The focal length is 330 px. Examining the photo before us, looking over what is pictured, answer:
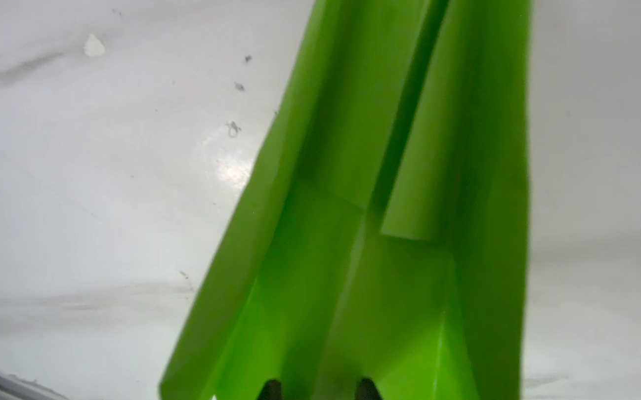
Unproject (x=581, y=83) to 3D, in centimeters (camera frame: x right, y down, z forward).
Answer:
(6.1, -2.5, 7.8)

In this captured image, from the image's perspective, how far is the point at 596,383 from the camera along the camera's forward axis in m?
0.11

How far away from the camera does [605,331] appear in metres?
0.10

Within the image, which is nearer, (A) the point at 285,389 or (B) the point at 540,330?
(A) the point at 285,389

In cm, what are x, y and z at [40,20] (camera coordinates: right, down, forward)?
(-8.0, -4.8, 9.5)

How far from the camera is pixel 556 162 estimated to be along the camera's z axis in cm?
8.6

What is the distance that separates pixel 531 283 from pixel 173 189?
0.378 ft

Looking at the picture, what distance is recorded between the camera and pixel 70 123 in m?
0.11

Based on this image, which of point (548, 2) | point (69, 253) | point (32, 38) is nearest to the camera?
point (548, 2)

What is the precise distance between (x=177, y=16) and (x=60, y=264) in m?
0.11

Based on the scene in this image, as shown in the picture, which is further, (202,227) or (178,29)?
(202,227)

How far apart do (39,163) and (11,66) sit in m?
0.03

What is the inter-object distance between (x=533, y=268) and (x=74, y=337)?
0.619 ft

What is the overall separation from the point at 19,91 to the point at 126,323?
0.09 metres

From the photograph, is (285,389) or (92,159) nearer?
(285,389)

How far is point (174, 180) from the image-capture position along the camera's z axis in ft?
0.35

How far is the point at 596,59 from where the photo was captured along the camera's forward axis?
2.99 inches

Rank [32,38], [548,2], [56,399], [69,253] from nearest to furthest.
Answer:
[548,2], [32,38], [69,253], [56,399]

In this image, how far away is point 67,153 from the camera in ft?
0.36

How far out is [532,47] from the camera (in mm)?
77

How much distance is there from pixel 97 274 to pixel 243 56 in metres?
0.10

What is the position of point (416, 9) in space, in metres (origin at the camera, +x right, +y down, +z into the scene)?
(0.019, -0.036, 0.068)

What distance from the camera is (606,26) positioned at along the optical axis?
0.241 ft
